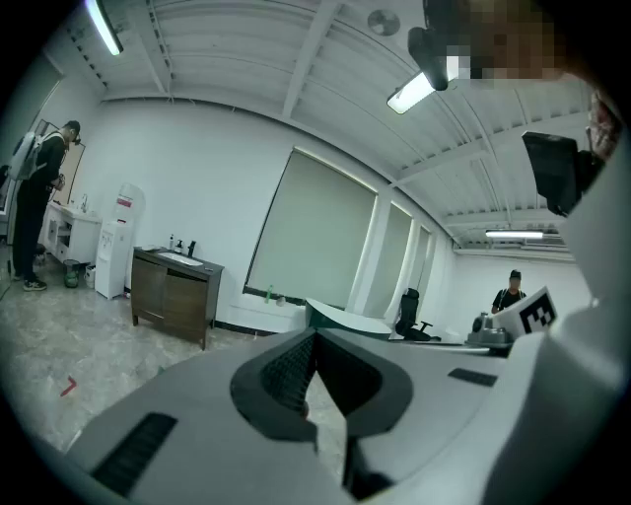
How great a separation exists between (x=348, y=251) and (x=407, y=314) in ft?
5.315

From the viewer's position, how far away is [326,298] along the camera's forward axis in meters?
2.198

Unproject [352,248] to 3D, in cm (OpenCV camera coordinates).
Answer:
(60.3, -9.5, 231.4)

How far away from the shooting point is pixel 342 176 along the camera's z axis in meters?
2.202

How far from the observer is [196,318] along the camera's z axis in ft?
3.452

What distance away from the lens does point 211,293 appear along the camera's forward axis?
1236mm

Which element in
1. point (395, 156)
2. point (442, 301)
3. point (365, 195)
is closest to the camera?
point (395, 156)

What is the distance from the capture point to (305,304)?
213.1 cm

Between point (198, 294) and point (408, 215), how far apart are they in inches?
139.03

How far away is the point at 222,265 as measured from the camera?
154.2 centimetres

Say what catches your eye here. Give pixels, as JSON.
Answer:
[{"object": "window blind", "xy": [316, 232]}]

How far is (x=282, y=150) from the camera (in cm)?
172.1

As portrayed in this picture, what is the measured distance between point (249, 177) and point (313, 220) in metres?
1.000

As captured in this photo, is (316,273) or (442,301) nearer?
(316,273)

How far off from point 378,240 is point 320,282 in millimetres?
1157

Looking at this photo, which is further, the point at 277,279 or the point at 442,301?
the point at 442,301

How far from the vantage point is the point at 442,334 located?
3.078 m

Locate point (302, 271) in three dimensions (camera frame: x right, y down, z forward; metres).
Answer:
(-0.169, 0.246, 2.047)
